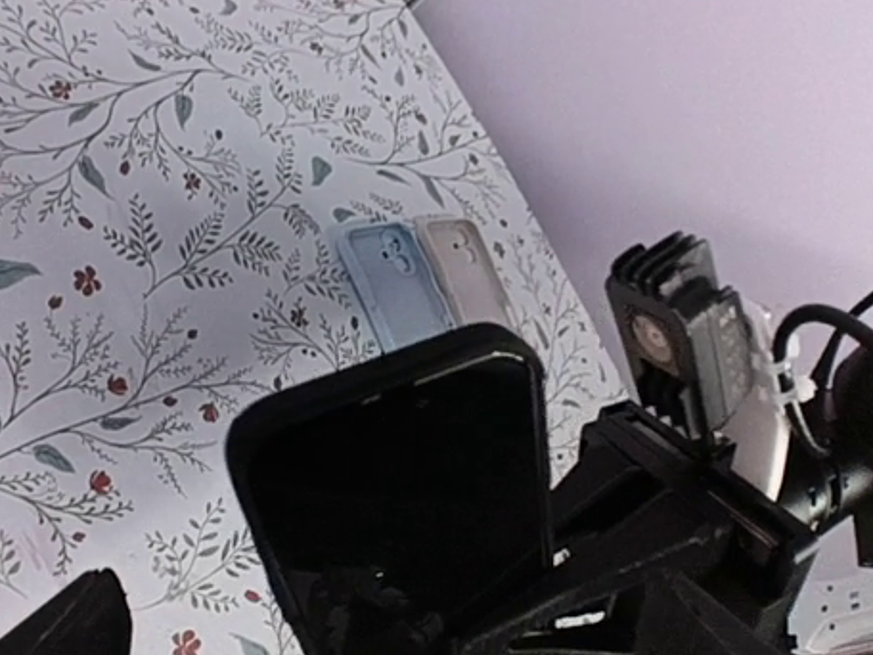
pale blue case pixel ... (389, 284)
